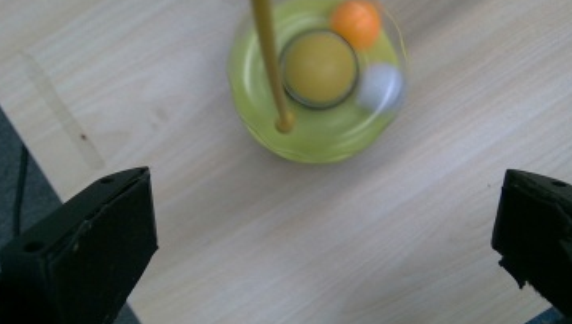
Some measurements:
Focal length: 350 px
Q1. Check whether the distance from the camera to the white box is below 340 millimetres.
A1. no white box visible

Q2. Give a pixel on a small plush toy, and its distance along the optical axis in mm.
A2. small plush toy not visible

Q3. Point to an orange ball.
A3. (355,23)

Q4. please estimate depth for the white ball
Report lengths in mm.
A4. 162 millimetres

